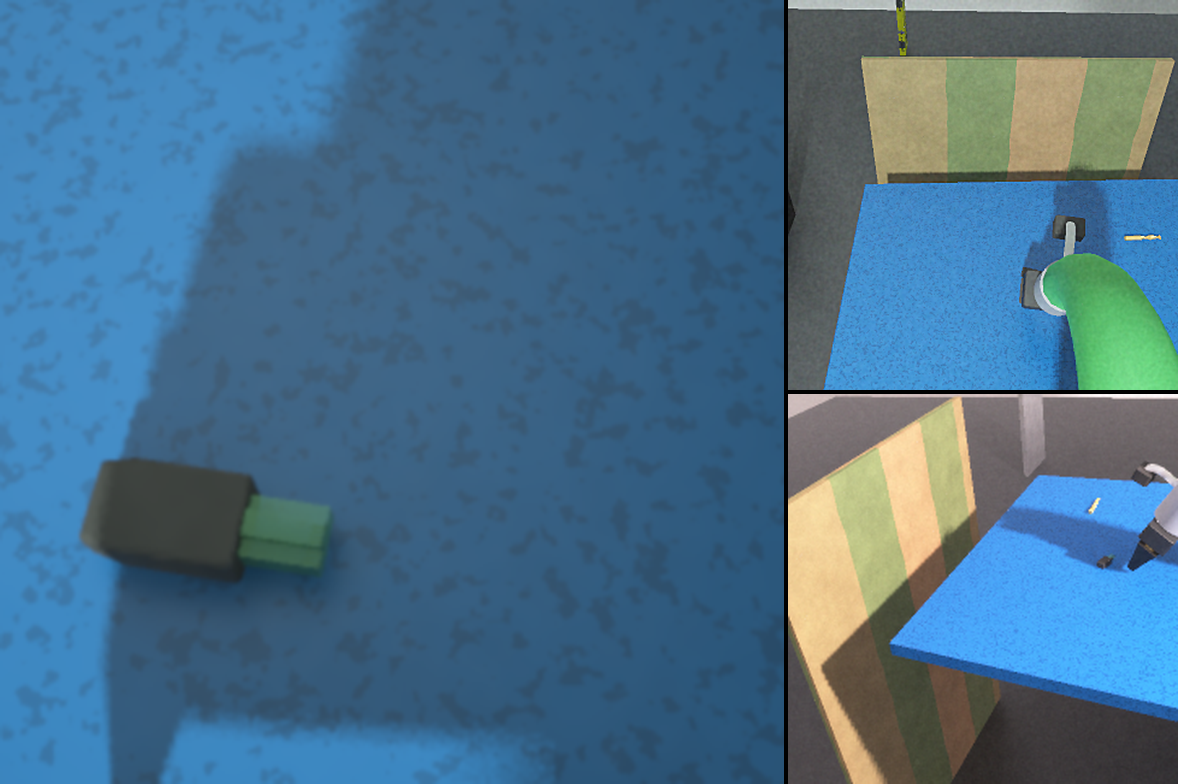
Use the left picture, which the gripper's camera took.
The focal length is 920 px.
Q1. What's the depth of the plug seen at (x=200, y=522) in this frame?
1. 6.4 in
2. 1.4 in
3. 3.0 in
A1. 1

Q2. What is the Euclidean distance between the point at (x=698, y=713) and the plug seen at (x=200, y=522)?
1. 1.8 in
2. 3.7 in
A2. 2

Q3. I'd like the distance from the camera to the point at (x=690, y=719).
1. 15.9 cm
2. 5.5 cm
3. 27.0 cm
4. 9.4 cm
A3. 1

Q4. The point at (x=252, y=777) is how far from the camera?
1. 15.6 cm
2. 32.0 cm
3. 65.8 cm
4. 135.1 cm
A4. 1

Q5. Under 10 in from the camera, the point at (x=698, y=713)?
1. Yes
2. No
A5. 1

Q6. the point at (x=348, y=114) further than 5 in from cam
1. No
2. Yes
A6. 2

